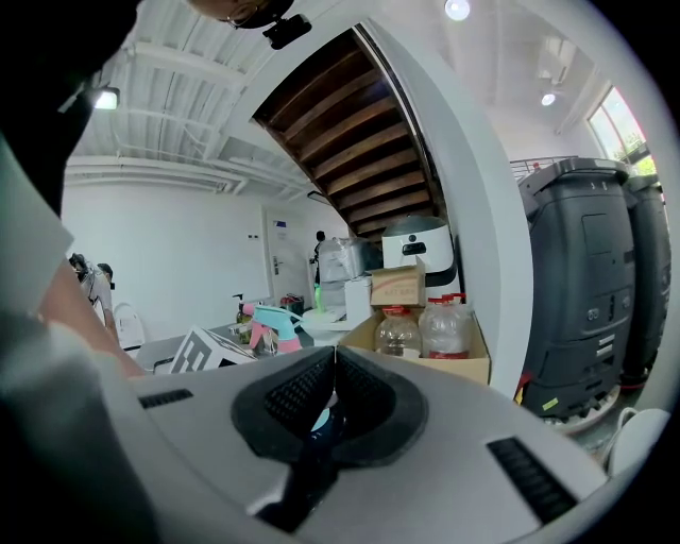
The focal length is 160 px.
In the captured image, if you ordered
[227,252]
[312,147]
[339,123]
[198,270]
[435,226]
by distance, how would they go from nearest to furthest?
[435,226] < [339,123] < [312,147] < [198,270] < [227,252]

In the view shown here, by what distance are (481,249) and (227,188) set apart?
9.625ft

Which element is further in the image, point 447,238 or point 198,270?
point 198,270

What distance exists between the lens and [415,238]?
40.71 inches

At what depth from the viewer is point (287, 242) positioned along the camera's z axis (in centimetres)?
297.4

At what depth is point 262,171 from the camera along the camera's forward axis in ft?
6.581

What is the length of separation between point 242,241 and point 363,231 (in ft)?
6.395

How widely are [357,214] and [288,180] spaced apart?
1.307 meters

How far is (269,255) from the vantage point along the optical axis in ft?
8.754

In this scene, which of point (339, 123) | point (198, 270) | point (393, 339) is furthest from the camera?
point (198, 270)

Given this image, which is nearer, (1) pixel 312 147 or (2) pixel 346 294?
(2) pixel 346 294

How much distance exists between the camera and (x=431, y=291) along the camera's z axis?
968mm

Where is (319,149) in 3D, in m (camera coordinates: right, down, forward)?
(-0.225, -1.271, 1.475)

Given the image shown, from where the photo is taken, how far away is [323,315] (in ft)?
3.944

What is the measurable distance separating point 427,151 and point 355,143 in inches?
37.93

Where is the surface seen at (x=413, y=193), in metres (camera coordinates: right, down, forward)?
(0.914, -0.929, 1.794)

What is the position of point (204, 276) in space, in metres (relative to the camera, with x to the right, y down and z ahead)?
(-1.914, 0.117, 1.868)

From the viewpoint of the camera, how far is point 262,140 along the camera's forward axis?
1450 millimetres

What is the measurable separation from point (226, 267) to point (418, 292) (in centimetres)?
249.9

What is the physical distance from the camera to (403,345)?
74.6 cm

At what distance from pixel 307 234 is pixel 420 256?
107.55 inches

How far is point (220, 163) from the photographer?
1.533 meters

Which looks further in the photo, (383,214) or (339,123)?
(383,214)
